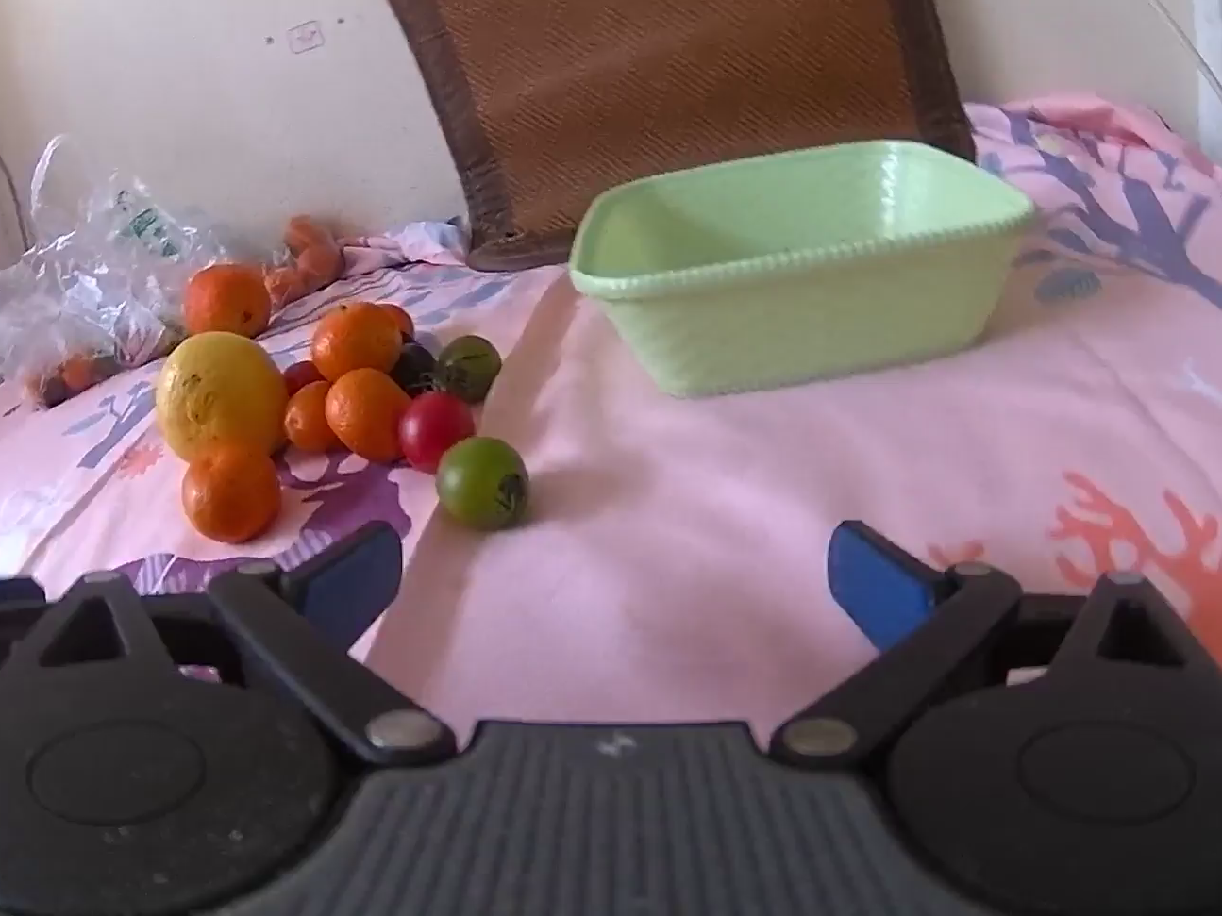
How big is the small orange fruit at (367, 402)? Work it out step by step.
Physical size ~ 3.3 cm
Edges: (357, 454), (374, 368)
Size in the image = sqrt((374 - 357)**2 + (454 - 368)**2) = 88 px
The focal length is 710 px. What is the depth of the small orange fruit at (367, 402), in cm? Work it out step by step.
Distance from the camera = focal length * physical size / size in the image = 710 * 3.3 / 88 = 26.6 cm
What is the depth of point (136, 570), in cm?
23.0
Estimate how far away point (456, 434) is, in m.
0.247
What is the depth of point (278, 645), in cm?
6.9
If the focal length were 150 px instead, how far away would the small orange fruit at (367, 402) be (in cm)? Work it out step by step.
Distance from the camera = focal length * physical size / size in the image = 150 * 3.3 / 88 = 5.6 cm
